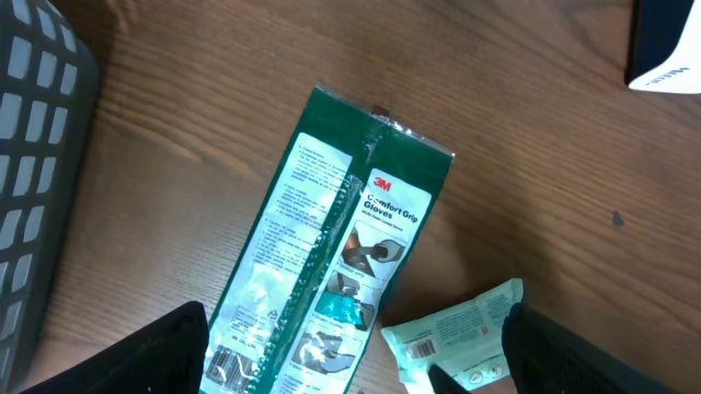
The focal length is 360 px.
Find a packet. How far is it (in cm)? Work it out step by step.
Location: (358, 178)
Endpoints: (249, 235), (381, 293)
Size in the image = √((381 - 249)² + (293 - 235)²) = 144 px
Physical size ≈ 12.6 cm
Distance from the camera = focal length × physical size / size in the image = 360 × 12.6 / 144 = 31.5 cm
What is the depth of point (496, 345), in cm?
30.8
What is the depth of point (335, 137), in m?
0.312
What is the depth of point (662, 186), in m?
0.342
